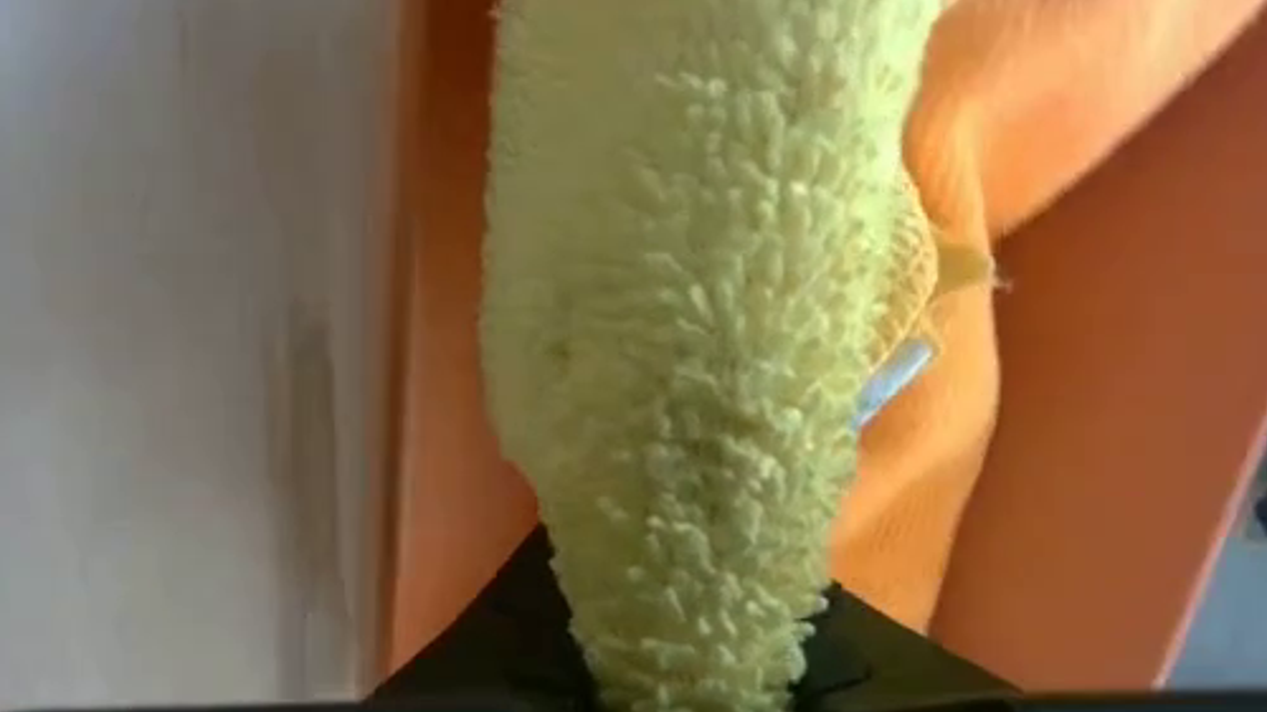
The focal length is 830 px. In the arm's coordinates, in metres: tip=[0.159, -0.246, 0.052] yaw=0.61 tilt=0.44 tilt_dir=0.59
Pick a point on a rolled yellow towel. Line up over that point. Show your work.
Rolled yellow towel: pixel (710, 310)
Going straight down, the gripper lands at: (483, 369)
Offset right in the picture ~ -0.013 m, ignoring height (the point only appears right of the landing spot because of the viewpoint)
Offset up in the picture ~ 0.039 m
Picture right, in the arm's axes = (cos(yaw), sin(yaw)) = (cos(0.61), sin(0.61)) = (0.820, 0.573)
Picture up, in the arm's axes = (-sin(yaw), cos(yaw)) = (-0.573, 0.820)
Move = offset right * picture right + offset up * picture up = -0.013 * (0.820, 0.573) + 0.039 * (-0.573, 0.820) = (-0.033, 0.025) m
Goal = tip + move = (0.159, -0.246) + (-0.033, 0.025) = (0.126, -0.221) m
Length of the move = sqrt((-0.033)**2 + 0.025**2) = 0.041 m
Lined up before moving (within 0.02 m)? 0.041 >= 0.02, so no
